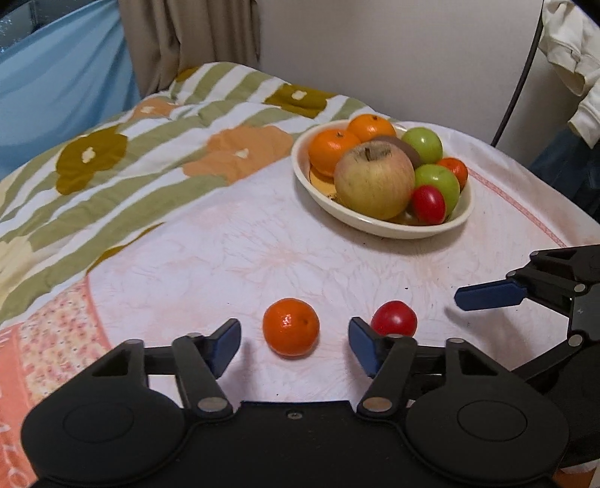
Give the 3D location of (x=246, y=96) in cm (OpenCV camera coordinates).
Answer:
(-17.8, -59.2, 87.0)

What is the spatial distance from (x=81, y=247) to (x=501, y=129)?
1.04 metres

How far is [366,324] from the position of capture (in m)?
0.13

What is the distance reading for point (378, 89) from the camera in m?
0.90

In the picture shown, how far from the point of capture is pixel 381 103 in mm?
933

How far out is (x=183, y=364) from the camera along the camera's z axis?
0.267ft

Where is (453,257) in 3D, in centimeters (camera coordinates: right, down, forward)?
(15.0, -0.4, 23.6)

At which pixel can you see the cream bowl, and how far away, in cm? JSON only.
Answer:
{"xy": [379, 225], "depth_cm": 21.0}

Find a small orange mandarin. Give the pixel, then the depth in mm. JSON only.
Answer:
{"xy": [290, 326], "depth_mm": 165}

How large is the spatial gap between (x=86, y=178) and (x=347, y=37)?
102.3cm

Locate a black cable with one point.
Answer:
[522,75]

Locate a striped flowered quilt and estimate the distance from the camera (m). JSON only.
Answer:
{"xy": [124, 149], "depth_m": 0.602}

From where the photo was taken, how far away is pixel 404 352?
9.0 centimetres

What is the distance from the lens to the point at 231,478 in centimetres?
3.9

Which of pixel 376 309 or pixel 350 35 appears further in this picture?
pixel 350 35

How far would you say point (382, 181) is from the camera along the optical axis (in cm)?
20.5

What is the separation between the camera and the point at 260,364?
179 millimetres

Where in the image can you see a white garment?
(573, 56)

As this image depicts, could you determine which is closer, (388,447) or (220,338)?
(388,447)

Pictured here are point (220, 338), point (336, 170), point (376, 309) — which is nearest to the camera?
point (220, 338)

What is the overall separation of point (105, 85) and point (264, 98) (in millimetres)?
803

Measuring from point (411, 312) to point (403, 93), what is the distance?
977mm
